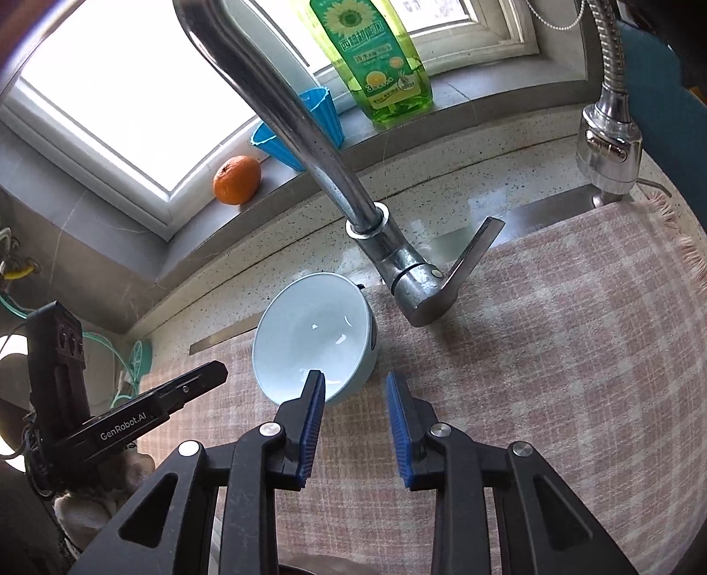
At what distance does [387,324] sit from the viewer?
0.24 meters

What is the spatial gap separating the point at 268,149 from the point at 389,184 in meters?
0.16

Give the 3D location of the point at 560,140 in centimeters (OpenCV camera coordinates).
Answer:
(28.2, -22.7, 24.1)

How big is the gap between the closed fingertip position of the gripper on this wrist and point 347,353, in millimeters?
82

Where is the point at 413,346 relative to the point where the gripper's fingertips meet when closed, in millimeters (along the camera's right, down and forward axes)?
(47, -3, 91)

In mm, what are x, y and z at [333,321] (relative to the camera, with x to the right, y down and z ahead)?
(-17, 13, 225)

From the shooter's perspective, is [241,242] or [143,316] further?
[143,316]

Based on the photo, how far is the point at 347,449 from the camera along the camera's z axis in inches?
8.28

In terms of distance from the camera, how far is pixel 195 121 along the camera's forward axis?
31.6cm

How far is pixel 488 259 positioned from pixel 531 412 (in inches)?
5.16

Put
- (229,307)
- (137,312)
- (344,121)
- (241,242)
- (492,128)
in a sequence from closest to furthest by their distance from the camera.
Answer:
(492,128) < (344,121) < (241,242) < (229,307) < (137,312)

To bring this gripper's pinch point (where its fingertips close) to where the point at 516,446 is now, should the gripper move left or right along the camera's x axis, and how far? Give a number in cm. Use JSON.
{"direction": "right", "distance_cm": 4.8}

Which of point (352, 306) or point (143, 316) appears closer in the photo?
point (352, 306)

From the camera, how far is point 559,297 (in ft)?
0.57

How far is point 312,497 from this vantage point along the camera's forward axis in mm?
205

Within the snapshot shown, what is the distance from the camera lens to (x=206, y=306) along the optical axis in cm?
45.5

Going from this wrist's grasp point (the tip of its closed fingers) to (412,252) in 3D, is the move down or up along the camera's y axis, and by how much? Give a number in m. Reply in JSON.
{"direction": "up", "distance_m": 0.079}

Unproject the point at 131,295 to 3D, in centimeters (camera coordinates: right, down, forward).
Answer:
(-48.1, -2.4, 44.2)

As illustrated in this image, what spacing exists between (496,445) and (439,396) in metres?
0.06

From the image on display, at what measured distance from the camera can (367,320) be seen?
181 millimetres

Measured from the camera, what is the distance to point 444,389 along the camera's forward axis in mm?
196

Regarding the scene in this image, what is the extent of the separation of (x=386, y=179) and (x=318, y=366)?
238mm

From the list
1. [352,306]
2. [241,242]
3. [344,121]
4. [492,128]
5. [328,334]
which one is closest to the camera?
[352,306]

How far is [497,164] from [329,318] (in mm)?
283

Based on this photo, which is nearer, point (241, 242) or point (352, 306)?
point (352, 306)

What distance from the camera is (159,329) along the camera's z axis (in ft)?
1.77

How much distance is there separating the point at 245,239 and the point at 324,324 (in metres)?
0.23
